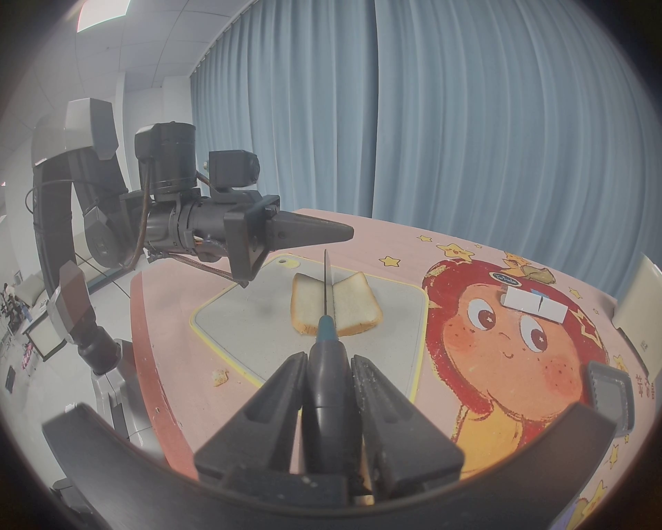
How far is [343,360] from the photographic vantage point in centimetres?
8.3

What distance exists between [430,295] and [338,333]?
0.141m

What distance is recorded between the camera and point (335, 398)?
0.066 meters

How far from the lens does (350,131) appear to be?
867mm

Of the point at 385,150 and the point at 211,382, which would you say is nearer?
the point at 211,382

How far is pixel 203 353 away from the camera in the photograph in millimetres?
150

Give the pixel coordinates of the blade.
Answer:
(328,286)

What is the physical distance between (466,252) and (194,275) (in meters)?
0.545

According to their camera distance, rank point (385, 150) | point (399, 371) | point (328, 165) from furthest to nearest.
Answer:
1. point (328, 165)
2. point (385, 150)
3. point (399, 371)

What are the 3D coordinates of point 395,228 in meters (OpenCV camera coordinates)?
(0.170, -0.095, 0.449)

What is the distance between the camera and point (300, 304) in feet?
0.639

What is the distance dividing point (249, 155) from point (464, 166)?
0.922 meters

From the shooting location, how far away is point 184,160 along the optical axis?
0.120 m

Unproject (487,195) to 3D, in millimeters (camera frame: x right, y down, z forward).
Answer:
(730, -322, 636)

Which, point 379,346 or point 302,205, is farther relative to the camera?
point 302,205

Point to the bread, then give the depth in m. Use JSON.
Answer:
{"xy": [352, 308], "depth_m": 0.190}

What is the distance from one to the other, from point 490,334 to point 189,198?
13.83 inches

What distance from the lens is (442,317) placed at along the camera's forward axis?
18.7 cm

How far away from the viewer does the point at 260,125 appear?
1227mm
